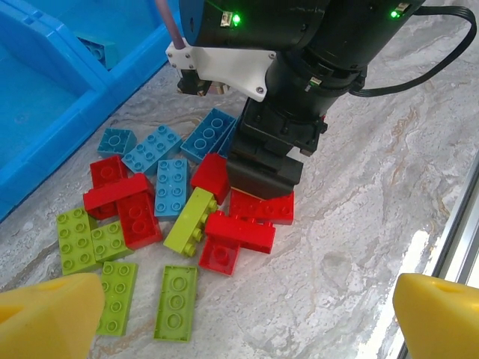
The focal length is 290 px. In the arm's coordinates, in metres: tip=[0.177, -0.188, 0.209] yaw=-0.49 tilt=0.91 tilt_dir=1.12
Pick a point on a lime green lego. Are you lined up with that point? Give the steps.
Lime green lego: pixel (178, 287)
Spot straight below the gripper: (260, 314)
Error right in the image ≈ -0.074 m
Error up in the image ≈ 0.023 m
Image right, in the arm's axes = (cos(yaw), sin(yaw)) = (cos(-0.49), sin(-0.49)) = (0.882, -0.471)
Image up, in the arm's axes = (-sin(yaw), cos(yaw)) = (0.471, 0.882)
Move = error right · image right + error up · image up = -0.074 · (0.882, -0.471) + 0.023 · (0.471, 0.882) = (-0.054, 0.055) m
Target = tip + move = (0.177, -0.188) + (-0.054, 0.055) = (0.123, -0.133) m
Length of the move = √((-0.054)² + 0.055²) = 0.077 m
Lined up (within 0.02 m)? 0.077 ≥ 0.02, so no
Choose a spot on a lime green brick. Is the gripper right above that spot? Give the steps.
Lime green brick: pixel (187, 231)
Spot straight below the gripper: (260, 314)
Error right in the image ≈ -0.064 m
Error up in the image ≈ 0.069 m
Image right, in the arm's axes = (cos(yaw), sin(yaw)) = (cos(-0.49), sin(-0.49)) = (0.882, -0.471)
Image up, in the arm's axes = (-sin(yaw), cos(yaw)) = (0.471, 0.882)
Move = error right · image right + error up · image up = -0.064 · (0.882, -0.471) + 0.069 · (0.471, 0.882) = (-0.024, 0.091) m
Target = tip + move = (0.177, -0.188) + (-0.024, 0.091) = (0.153, -0.097) m
Length of the move = √((-0.024)² + 0.091²) = 0.094 m
Lined up (within 0.02 m)? 0.094 ≥ 0.02, so no
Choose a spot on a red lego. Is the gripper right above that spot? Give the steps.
Red lego: pixel (277, 211)
Spot straight below the gripper: (260, 314)
Error right in the image ≈ 0.020 m
Error up in the image ≈ 0.091 m
Image right, in the arm's axes = (cos(yaw), sin(yaw)) = (cos(-0.49), sin(-0.49)) = (0.882, -0.471)
Image up, in the arm's axes = (-sin(yaw), cos(yaw)) = (0.471, 0.882)
Move = error right · image right + error up · image up = 0.020 · (0.882, -0.471) + 0.091 · (0.471, 0.882) = (0.061, 0.071) m
Target = tip + move = (0.177, -0.188) + (0.061, 0.071) = (0.238, -0.117) m
Length of the move = √(0.061² + 0.071²) = 0.094 m
Lined up (within 0.02 m)? 0.094 ≥ 0.02, so no
